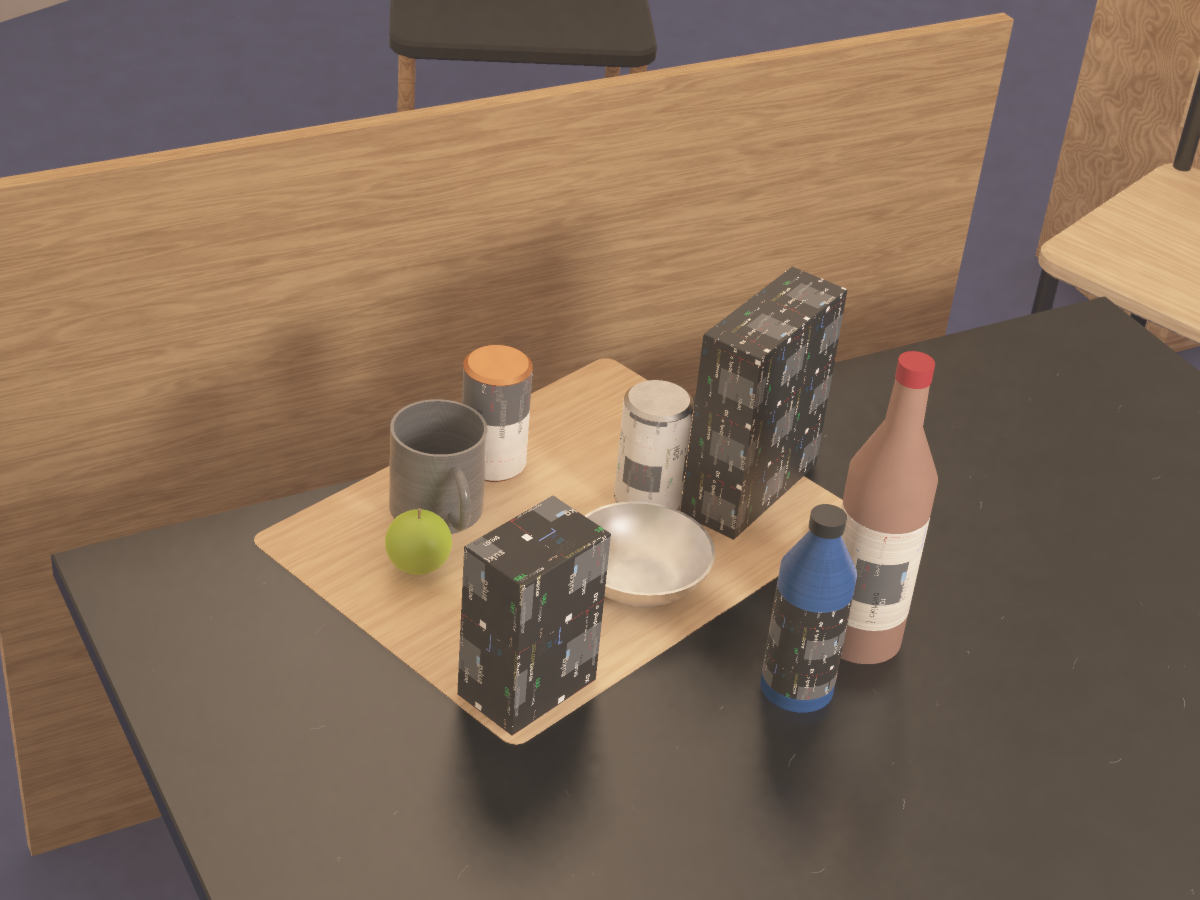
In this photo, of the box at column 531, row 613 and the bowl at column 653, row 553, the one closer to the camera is the box.
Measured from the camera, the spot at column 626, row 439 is 1.87 m away.
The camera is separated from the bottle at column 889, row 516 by 1.67 m.
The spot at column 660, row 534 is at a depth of 1.86 m.
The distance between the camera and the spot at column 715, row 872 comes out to 1.56 m.
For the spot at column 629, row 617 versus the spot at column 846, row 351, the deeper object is the spot at column 846, row 351.
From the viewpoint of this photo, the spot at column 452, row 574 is 1.82 m away.
